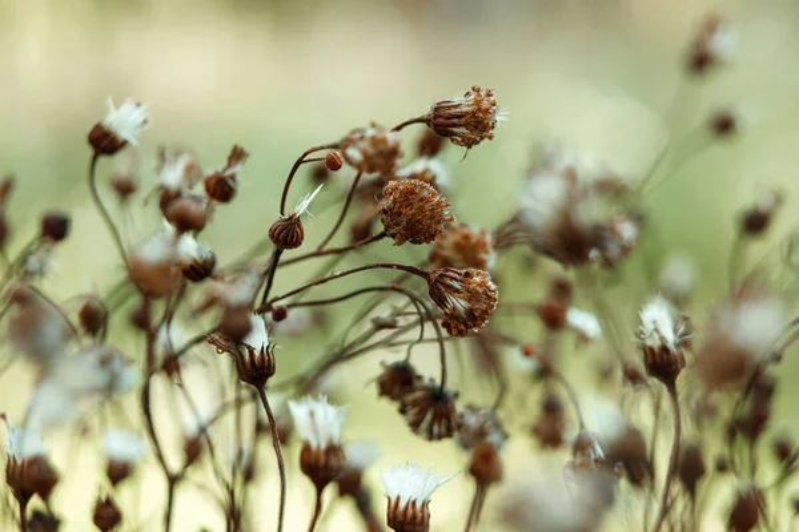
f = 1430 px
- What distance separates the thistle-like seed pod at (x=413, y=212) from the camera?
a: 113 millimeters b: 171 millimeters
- b
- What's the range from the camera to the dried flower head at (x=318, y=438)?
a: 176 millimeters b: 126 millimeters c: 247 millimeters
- a
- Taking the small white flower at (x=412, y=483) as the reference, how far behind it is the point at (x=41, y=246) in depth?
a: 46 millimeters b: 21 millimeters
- a
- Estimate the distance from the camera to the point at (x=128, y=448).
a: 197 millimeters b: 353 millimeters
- a
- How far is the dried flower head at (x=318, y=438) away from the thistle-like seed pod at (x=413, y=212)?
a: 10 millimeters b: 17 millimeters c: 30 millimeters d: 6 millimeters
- c
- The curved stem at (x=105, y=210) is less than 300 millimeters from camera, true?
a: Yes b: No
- a
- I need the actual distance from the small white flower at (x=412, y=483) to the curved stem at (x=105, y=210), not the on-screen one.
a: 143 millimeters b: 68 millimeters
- b
